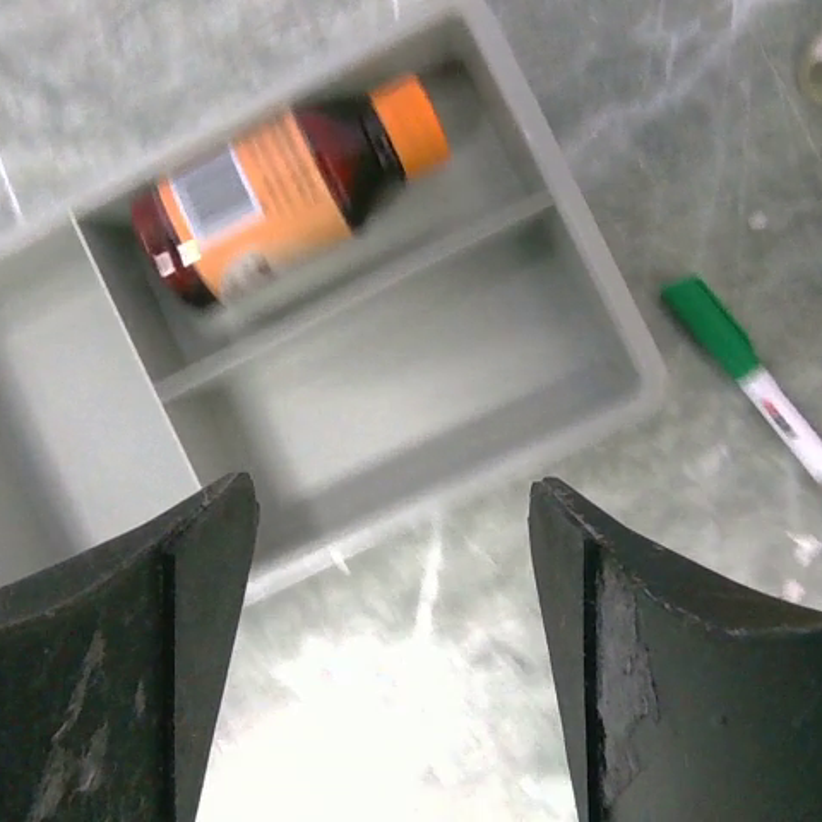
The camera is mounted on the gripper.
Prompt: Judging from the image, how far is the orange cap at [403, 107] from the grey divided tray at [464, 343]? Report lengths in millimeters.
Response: approx 81 mm

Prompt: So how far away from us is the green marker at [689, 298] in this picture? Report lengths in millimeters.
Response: Estimated at 226 mm.

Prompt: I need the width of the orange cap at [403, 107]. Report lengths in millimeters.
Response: Roughly 16 mm.

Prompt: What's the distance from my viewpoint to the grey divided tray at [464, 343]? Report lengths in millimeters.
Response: It's about 241 mm away.

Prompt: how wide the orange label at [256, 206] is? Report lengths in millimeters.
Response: Around 47 mm across.

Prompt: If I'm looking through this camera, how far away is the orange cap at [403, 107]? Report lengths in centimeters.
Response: 20.5 cm, roughly.

